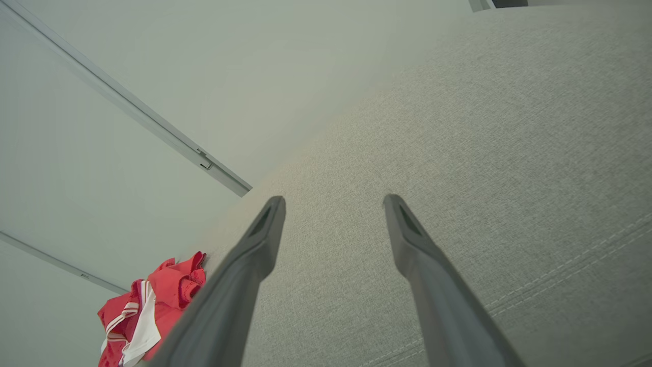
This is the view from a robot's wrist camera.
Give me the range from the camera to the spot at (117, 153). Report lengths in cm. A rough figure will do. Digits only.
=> 85
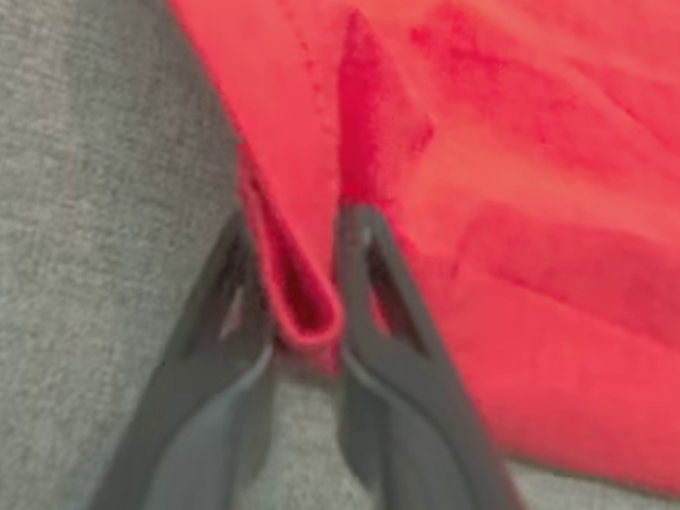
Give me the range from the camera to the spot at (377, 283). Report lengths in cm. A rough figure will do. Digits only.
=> 9
